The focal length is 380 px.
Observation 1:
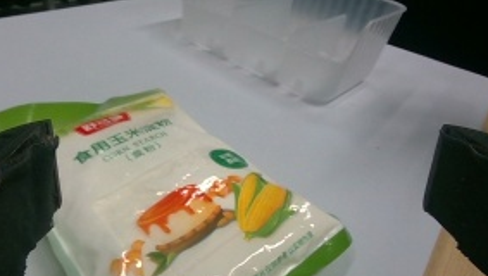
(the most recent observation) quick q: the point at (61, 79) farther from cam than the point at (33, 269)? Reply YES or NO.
YES
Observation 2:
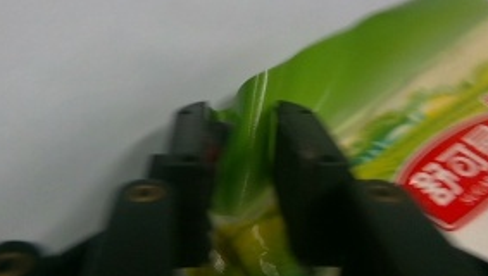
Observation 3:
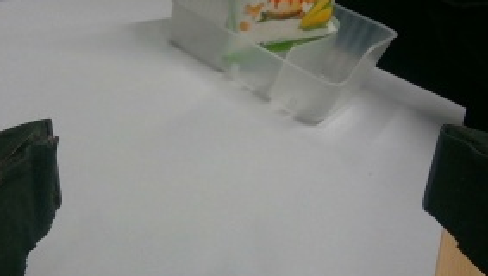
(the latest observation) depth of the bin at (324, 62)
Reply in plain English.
Along the camera's viewing axis, the bin at (324, 62) is 483 millimetres out.
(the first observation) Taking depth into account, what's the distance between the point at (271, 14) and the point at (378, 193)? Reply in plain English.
The distance from the point at (271, 14) to the point at (378, 193) is 278 millimetres.
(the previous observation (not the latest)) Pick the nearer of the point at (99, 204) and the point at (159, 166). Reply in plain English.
Of the point at (99, 204) and the point at (159, 166), the camera is closer to the point at (159, 166).
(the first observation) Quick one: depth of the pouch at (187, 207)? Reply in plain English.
The range from the camera to the pouch at (187, 207) is 198 millimetres.
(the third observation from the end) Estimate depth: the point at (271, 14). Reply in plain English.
The depth of the point at (271, 14) is 476 millimetres.
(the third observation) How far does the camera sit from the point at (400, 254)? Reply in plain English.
The depth of the point at (400, 254) is 277 millimetres.
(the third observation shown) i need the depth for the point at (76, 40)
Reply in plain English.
The camera depth at the point at (76, 40) is 378 millimetres.
